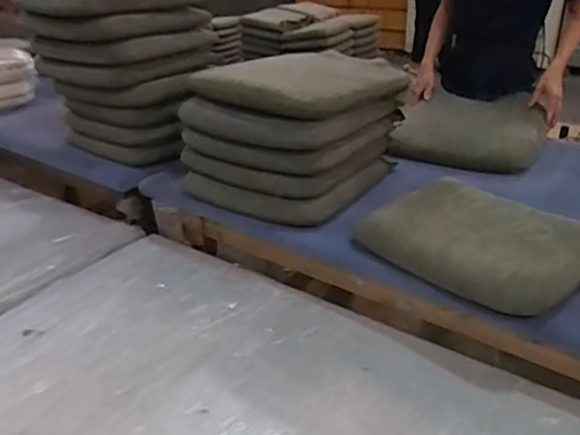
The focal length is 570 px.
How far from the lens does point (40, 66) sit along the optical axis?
5.802 ft

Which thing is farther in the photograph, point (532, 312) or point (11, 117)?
point (11, 117)

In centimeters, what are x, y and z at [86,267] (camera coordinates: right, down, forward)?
(-53.5, 13.2, 150.5)

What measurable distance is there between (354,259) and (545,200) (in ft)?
1.738

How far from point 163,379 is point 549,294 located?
0.739 metres

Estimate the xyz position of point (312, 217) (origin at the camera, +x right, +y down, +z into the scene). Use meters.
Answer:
(0.054, -0.001, 1.378)

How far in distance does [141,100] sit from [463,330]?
42.48 inches

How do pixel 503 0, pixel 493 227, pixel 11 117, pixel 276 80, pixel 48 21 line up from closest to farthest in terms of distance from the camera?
pixel 493 227 < pixel 276 80 < pixel 48 21 < pixel 503 0 < pixel 11 117

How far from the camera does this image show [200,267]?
148.5 cm

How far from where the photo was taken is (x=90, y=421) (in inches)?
39.96

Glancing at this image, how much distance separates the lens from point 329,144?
4.146ft

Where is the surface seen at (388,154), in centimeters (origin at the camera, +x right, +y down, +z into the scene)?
(27.8, -17.7, 161.2)

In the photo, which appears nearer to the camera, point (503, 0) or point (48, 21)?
point (48, 21)

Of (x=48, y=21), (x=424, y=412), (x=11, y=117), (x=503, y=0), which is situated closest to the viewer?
(x=424, y=412)

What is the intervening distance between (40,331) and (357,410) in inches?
28.17

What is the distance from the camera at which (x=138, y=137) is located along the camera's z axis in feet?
5.629

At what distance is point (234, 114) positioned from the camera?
4.477 ft

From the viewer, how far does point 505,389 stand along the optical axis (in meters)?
1.068

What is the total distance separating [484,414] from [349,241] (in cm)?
48.9

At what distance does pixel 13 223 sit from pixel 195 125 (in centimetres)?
73.4

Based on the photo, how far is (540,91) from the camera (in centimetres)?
179.2

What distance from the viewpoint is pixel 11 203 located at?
1.907 metres
